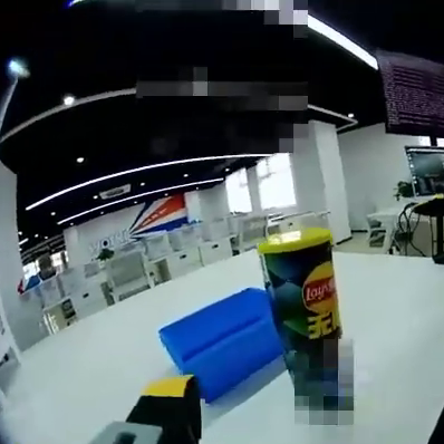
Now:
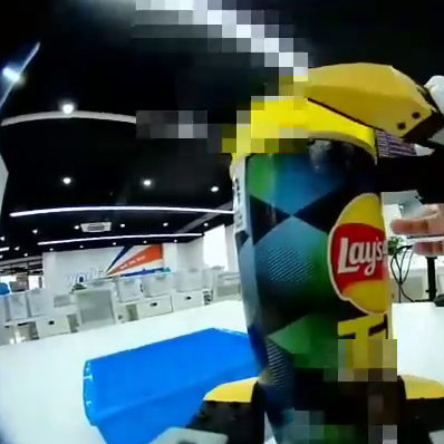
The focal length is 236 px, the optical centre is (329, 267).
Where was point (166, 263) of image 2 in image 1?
[190, 212]
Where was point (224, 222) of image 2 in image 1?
[245, 166]
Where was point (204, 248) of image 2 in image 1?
[227, 192]
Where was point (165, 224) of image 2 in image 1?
[185, 175]
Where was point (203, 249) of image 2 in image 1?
[226, 193]
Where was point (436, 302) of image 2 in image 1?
[435, 259]
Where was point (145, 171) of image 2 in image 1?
[155, 132]
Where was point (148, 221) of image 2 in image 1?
[167, 174]
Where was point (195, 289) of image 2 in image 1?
[222, 236]
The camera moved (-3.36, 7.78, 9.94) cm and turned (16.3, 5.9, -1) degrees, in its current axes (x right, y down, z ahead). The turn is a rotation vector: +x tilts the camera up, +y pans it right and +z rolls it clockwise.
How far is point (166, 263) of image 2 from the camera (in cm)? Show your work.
In image 1: (190, 212)
Lens distortion: too large to triangulate
Depth by eye ≈ 499.7 cm
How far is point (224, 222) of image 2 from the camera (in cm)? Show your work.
In image 1: (245, 166)
Lens distortion: too large to triangulate
Depth by eye ≈ 509.7 cm
